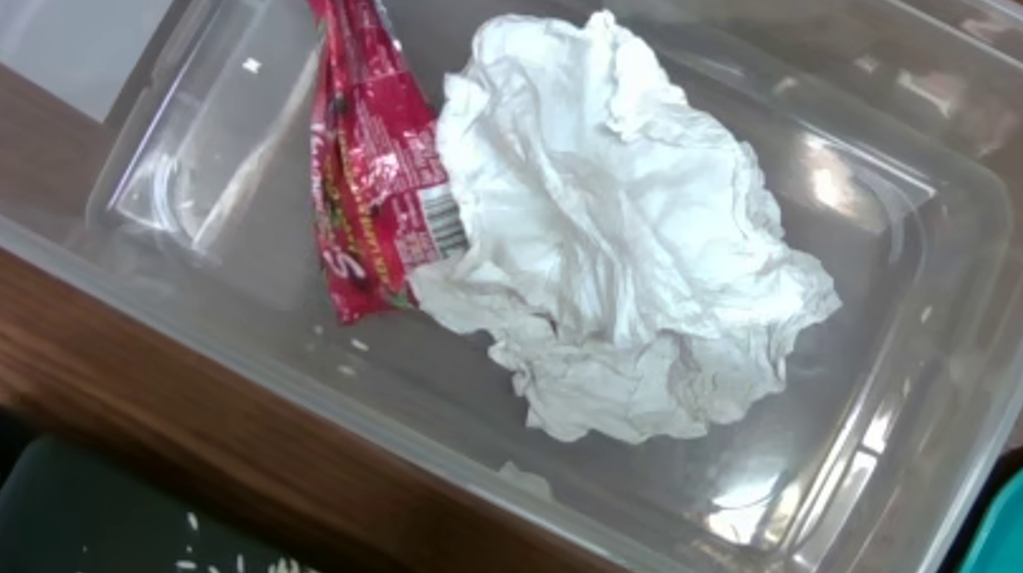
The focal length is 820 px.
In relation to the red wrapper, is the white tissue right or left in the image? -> right
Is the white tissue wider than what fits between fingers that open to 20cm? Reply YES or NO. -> NO.
